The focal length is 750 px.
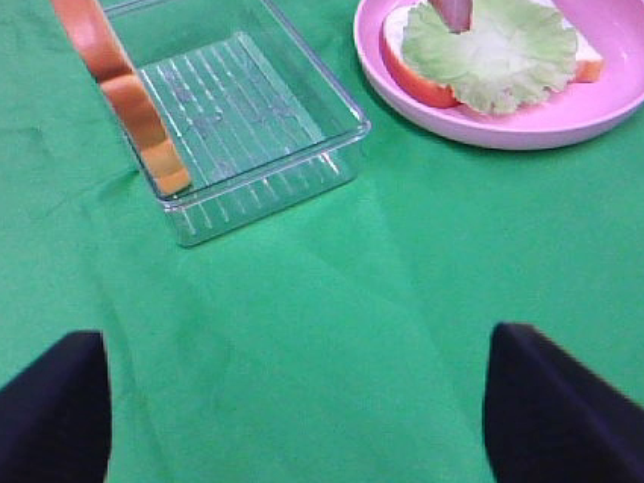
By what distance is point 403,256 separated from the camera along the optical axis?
438 mm

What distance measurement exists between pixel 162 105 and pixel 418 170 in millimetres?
185

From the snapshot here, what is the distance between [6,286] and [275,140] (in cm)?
18.8

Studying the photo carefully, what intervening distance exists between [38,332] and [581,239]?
1.022ft

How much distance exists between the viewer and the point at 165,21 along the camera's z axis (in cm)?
53.1

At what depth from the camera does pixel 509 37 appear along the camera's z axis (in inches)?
19.95

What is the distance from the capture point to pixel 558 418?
9.6 cm

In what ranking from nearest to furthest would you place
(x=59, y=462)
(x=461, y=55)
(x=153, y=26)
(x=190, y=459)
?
1. (x=59, y=462)
2. (x=190, y=459)
3. (x=461, y=55)
4. (x=153, y=26)

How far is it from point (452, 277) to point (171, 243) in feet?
0.542

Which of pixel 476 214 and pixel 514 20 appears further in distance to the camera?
pixel 514 20

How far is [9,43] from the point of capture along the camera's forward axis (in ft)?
1.849

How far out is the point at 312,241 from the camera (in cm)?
44.5

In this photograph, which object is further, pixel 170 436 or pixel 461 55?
pixel 461 55

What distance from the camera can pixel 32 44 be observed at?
0.562 metres

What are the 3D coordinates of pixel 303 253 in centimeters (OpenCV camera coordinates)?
(-1.1, 0.7, 44.0)

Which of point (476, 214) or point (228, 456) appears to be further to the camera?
point (476, 214)

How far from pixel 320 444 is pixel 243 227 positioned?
140 mm

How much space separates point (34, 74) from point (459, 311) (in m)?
0.352

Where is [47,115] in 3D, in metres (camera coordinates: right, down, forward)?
(-0.192, -0.088, 0.514)

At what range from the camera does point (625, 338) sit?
0.406 m

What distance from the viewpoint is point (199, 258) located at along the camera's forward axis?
439 mm

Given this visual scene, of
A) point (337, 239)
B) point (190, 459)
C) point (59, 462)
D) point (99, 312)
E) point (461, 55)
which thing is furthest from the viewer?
point (461, 55)

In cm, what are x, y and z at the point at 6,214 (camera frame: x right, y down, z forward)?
(-19.6, -1.7, 46.1)
